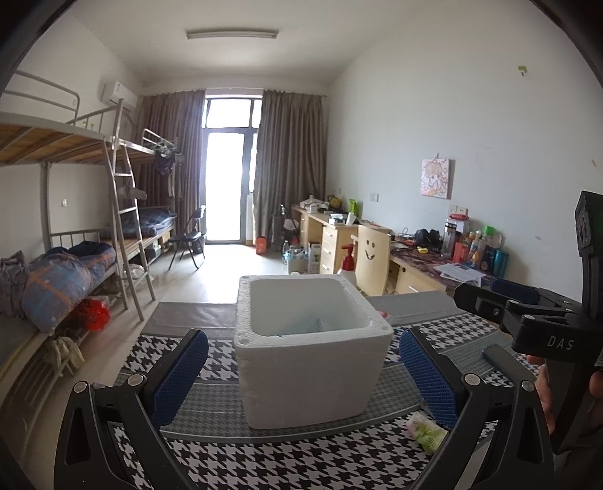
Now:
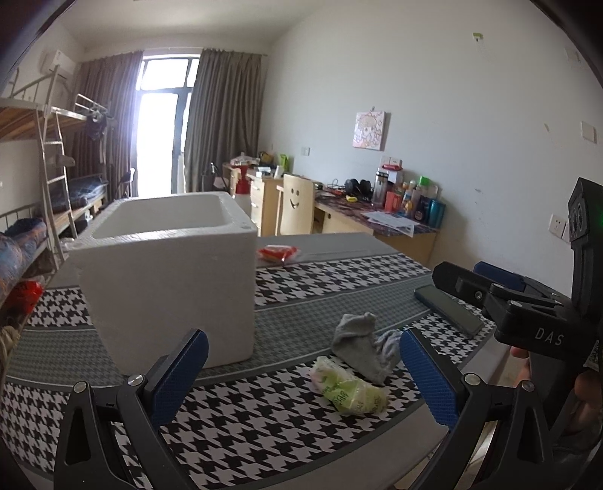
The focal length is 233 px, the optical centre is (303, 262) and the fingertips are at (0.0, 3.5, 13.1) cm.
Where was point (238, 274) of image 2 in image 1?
[373, 360]
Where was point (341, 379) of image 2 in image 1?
[429, 429]
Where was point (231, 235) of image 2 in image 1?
[377, 337]
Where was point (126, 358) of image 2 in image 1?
[261, 417]
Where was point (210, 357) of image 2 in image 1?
[333, 414]
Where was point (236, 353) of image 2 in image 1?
[353, 410]
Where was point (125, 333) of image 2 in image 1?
[271, 402]
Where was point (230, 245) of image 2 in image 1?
[374, 343]
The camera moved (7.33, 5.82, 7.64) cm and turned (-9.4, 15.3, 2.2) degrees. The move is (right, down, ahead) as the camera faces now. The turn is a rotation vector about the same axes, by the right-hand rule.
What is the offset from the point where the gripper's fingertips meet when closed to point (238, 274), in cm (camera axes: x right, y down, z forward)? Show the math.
Match in image 1: (373, 360)
Lens distortion: too large to triangulate
Estimated depth ≈ 19.6 cm
Right of the camera = (x - centre x) · depth / focal length = (238 - 303) · 19.6 / 233 = -5.5 cm
Down from the camera = (y - centre y) · depth / focal length = (274 - 262) · 19.6 / 233 = 1.0 cm
From the fingertips = (right, down, depth) - fingertips = (-5.5, 1.0, 19.6) - (0.0, 3.5, 13.1) = (-5.5, -2.5, 6.5) cm
Would the fingertips close on that exact spot? no
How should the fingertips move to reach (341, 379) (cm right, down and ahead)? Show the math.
Match in image 1: (429, 429)
Lens distortion: too large to triangulate
Estimated depth ≈ 22.0 cm
Right of the camera ≈ 4.0 cm
Down from the camera ≈ 12.3 cm
From the fingertips = (right, down, depth) - fingertips = (4.0, 12.3, 22.0) - (0.0, 3.5, 13.1) = (4.0, 8.8, 8.9) cm
Would the fingertips close on that exact spot? no
